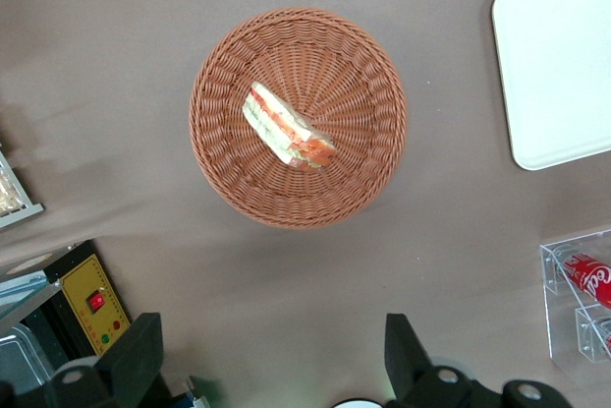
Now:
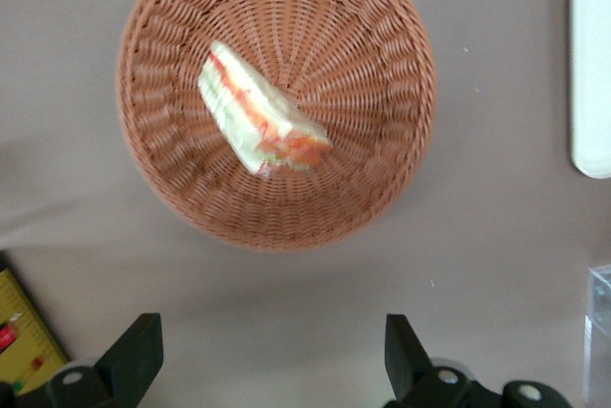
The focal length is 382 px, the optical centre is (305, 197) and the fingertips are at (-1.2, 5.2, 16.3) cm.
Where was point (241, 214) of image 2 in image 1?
[272, 203]
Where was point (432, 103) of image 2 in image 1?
[405, 119]
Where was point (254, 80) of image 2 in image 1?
[284, 106]
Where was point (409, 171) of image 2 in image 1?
[391, 166]
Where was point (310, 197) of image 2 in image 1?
[322, 189]
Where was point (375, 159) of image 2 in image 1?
[368, 161]
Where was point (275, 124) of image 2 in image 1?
[299, 132]
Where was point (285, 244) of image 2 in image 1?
[305, 222]
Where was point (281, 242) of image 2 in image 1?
[302, 220]
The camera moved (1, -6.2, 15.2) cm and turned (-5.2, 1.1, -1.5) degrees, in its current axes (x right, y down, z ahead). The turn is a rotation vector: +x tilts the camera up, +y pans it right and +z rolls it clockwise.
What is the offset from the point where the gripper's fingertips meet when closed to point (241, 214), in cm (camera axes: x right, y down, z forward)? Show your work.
Same point in image 1: (272, 203)
Lens distortion: small
Without the rotation = (272, 203) rotated by (5.2, -1.1, 1.5) degrees = (265, 167)
Parallax in y = 167 - 214 = -47 px
Pixels from centre = 167 - 197 = -30 px
Depth = (focal length * move down - pixels from centre * move ahead) / parallax = (382 * (-6.2) - (-30) * 15.2) / (-47) = (-2368.4 - (-456)) / (-47) = -1912.4 / (-47) = 40.7 cm
Right of the camera = (x - centre x) * depth / focal length = (241 - 305) * 40.7 / 382 = -6.8 cm
Down from the camera = (y - centre y) * depth / focal length = (214 - 197) * 40.7 / 382 = 1.8 cm
Offset = (right, down, depth) - fingertips = (-6.8, 1.8, 40.7) - (-1.2, 5.2, 16.3) = (-5.6, -3.4, 24.4) cm
Between the fingers? no
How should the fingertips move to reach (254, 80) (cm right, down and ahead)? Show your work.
Same point in image 1: (284, 106)
Lens distortion: small
Without the rotation = (284, 106) rotated by (5.2, -1.1, 1.5) degrees = (279, 68)
Parallax in x = 279 - 254 = 25 px
Pixels from centre = 279 - 305 = -26 px
Depth = (focal length * move right - pixels from centre * move ahead) / parallax = (382 * 1 - (-26) * 15.2) / 25 = (382 - (-395.2)) / 25 = 777.2 / 25 = 31.1 cm
Right of the camera = (x - centre x) * depth / focal length = (254 - 305) * 31.1 / 382 = -4.2 cm
Down from the camera = (y - centre y) * depth / focal length = (80 - 197) * 31.1 / 382 = -9.5 cm
Offset = (right, down, depth) - fingertips = (-4.2, -9.5, 31.1) - (-1.2, 5.2, 16.3) = (-3.0, -14.7, 14.8) cm
Between the fingers? no
